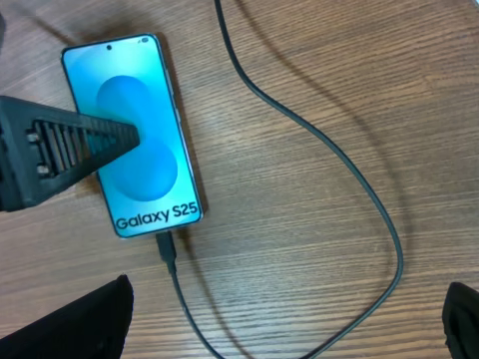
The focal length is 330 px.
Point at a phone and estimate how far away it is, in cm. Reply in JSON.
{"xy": [115, 69], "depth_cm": 24.4}
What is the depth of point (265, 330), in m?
0.274
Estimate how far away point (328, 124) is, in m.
0.226
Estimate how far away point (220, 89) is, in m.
0.239
